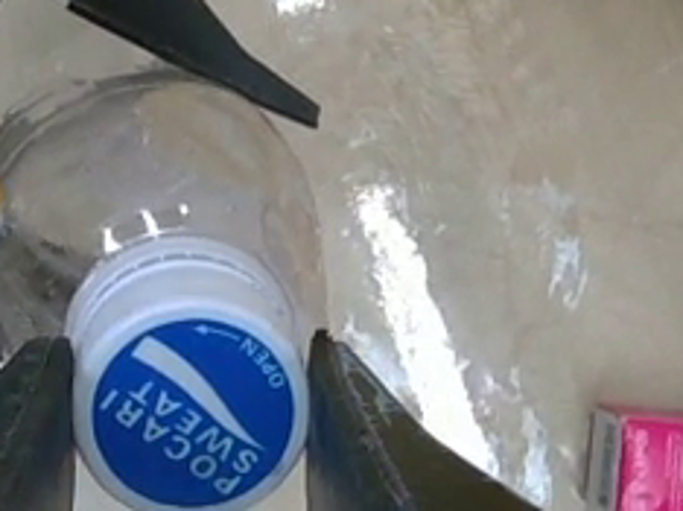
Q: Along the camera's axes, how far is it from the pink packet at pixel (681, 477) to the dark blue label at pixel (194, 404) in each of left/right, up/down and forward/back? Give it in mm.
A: left: 153 millimetres / up: 59 millimetres / back: 222 millimetres
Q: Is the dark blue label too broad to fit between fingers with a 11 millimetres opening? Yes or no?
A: yes
